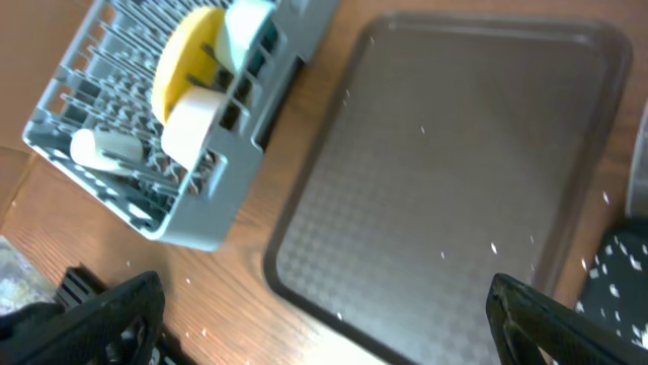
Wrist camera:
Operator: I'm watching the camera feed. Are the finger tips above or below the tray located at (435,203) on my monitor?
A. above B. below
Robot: B
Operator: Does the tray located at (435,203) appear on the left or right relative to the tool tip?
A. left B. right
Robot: B
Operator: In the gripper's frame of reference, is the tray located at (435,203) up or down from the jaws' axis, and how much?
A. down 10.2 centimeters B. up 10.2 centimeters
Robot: A
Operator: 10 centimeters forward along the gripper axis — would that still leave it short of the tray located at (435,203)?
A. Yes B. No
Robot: A
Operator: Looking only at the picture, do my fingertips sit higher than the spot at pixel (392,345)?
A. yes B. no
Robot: A
